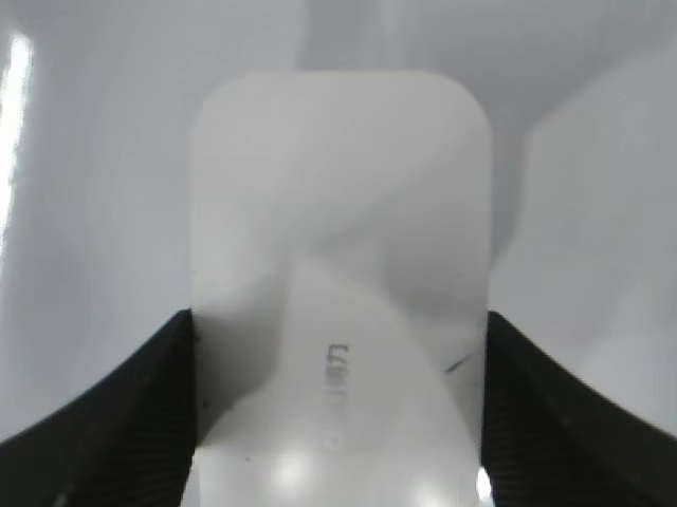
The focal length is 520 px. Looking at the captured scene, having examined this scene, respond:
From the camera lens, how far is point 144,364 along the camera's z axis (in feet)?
0.300

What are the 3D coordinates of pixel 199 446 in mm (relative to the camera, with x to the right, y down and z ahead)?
(-30, 46, 112)

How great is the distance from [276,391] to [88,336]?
0.417ft

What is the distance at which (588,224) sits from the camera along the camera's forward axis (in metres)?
0.184

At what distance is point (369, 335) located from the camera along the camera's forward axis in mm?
106

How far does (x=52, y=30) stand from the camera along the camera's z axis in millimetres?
171

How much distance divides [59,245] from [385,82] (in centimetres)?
14.9

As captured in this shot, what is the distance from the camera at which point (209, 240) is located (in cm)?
10.4

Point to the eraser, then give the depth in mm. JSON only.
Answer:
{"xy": [340, 211], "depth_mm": 103}

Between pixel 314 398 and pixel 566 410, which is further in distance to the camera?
pixel 314 398

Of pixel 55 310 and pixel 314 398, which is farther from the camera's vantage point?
pixel 55 310

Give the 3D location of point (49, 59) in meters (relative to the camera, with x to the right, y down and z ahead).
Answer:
(-0.097, -0.058, 0.174)

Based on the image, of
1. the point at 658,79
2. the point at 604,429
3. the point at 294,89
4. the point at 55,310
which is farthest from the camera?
the point at 55,310

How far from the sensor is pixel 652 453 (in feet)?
0.218

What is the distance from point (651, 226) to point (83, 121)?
0.200 m

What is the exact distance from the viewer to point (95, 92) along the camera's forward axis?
0.578 feet

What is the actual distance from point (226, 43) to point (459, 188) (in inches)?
4.14

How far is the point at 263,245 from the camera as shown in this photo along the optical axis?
0.341ft
